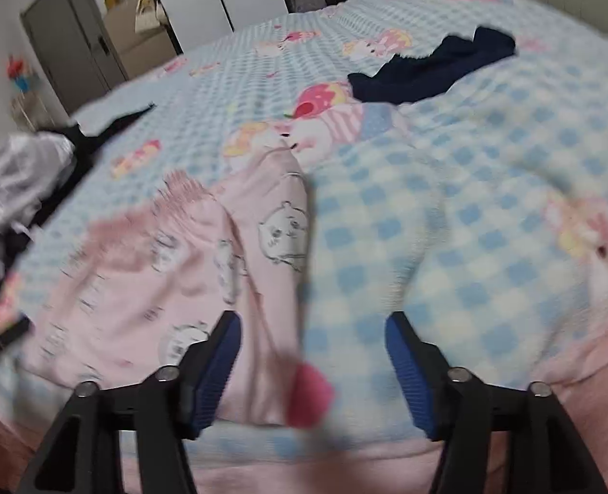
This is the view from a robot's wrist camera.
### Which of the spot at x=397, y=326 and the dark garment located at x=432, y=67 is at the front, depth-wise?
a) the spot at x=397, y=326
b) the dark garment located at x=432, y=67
a

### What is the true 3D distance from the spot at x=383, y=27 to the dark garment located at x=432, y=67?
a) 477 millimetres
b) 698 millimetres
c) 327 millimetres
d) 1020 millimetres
c

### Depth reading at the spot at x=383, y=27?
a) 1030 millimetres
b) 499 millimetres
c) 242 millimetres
b

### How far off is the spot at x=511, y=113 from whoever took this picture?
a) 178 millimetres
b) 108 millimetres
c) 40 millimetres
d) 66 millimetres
a

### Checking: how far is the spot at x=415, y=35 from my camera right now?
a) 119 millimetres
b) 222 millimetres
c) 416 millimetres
c

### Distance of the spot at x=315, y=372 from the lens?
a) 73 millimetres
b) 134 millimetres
b

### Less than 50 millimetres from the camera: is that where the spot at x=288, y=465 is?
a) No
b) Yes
a

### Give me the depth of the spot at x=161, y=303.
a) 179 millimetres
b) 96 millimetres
a

